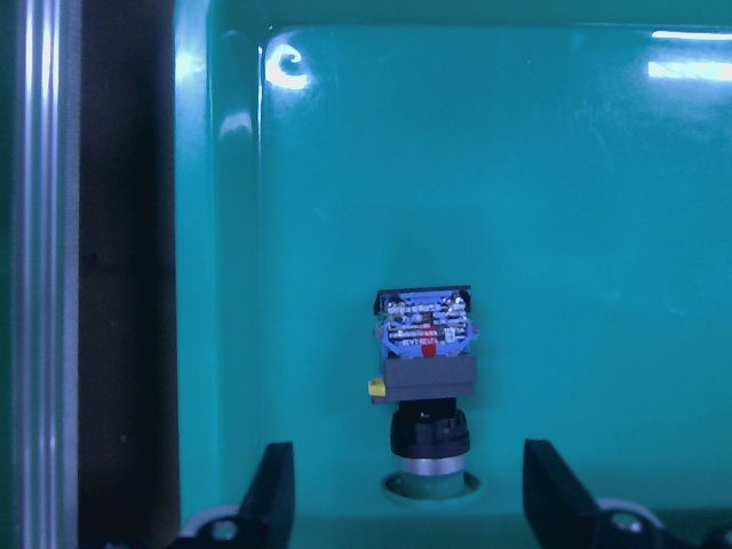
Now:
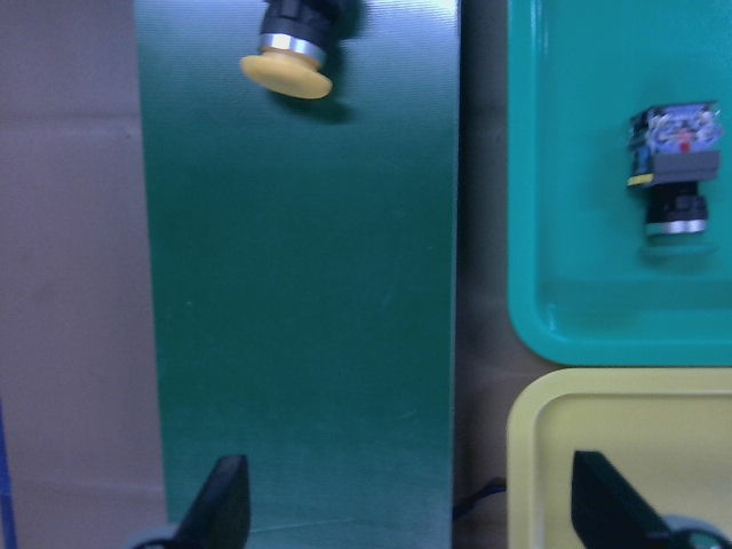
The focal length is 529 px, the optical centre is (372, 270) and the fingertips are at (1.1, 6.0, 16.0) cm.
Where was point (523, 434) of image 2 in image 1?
out of view
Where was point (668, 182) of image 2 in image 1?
[410, 399]
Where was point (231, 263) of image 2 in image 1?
out of view
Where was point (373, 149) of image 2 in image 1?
out of view
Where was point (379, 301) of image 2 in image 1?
out of view
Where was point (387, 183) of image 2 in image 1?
out of view
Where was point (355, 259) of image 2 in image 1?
out of view
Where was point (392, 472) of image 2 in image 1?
out of view
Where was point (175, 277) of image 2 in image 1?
out of view
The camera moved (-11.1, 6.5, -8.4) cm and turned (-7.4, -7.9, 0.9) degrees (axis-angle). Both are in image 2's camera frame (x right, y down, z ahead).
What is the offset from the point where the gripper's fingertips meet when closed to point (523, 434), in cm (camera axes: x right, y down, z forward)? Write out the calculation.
Same point in image 1: out of view, so can't triangulate
Estimated depth: about 29.5 cm
Right of the camera = (x - centre x) * depth / focal length = (523 - 372) * 29.5 / 529 = 8.4 cm
Down from the camera = (y - centre y) * depth / focal length = (434 - 270) * 29.5 / 529 = 9.1 cm
Offset = (right, down, depth) - fingertips = (8.4, 9.1, 29.5) - (1.1, 6.0, 16.0) = (7.3, 3.1, 13.5) cm
Between the fingers? no
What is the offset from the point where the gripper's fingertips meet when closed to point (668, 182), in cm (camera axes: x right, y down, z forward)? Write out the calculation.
Same point in image 1: (410, 399)
Lens distortion: small
With the camera's turn undone = (410, 399) rotated by (7.4, 7.9, -0.9) degrees = (484, 329)
Parallax in x = 484 - 668 = -184 px
Pixels from centre = 484 - 372 = 112 px
Depth = (focal length * move right - pixels from centre * move ahead) / parallax = (529 * (-11.1) - 112 * (-8.4)) / (-184) = (-5871.9 - (-940.8)) / (-184) = -4931.1 / (-184) = 26.8 cm
Right of the camera = (x - centre x) * depth / focal length = (668 - 372) * 26.8 / 529 = 15.0 cm
Down from the camera = (y - centre y) * depth / focal length = (182 - 270) * 26.8 / 529 = -4.5 cm
Offset = (right, down, depth) - fingertips = (15.0, -4.5, 26.8) - (1.1, 6.0, 16.0) = (13.9, -10.5, 10.8) cm
Between the fingers? no
